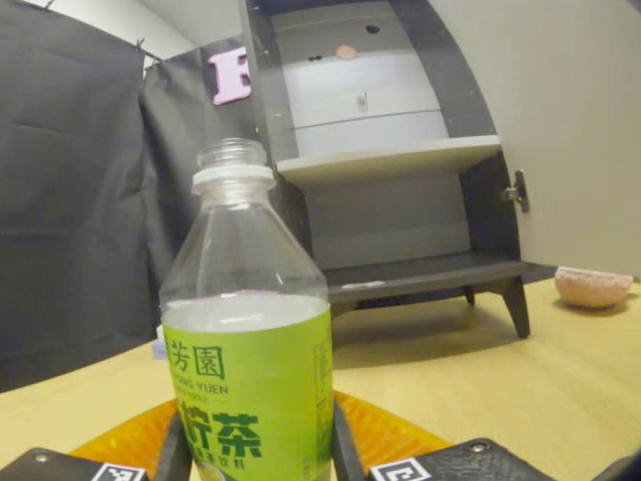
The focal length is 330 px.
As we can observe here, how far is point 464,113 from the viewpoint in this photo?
1.879 feet

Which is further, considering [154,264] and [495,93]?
[154,264]

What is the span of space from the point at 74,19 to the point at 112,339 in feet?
5.268

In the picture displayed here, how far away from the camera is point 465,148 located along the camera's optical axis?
1.477 ft

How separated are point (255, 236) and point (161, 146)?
1289 mm

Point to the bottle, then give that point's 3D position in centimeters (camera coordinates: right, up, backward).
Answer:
(248, 366), at (-1.8, -4.0, -8.2)

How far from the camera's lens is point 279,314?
0.088m

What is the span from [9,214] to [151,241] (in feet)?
1.849

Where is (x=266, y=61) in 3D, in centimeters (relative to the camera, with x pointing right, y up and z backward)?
(-9.0, 41.3, -55.5)

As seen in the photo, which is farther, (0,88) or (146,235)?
(146,235)

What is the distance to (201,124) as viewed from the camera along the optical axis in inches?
46.27

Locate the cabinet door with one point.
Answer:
[595,123]

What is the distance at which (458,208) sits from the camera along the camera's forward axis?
2.134 ft

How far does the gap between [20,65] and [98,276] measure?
3.124 feet

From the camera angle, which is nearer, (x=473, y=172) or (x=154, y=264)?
(x=473, y=172)

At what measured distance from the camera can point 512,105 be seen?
1.175ft

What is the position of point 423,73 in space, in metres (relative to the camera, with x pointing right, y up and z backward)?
(0.282, 0.459, -0.679)

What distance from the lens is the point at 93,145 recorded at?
3.060 feet

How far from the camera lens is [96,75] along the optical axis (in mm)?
955
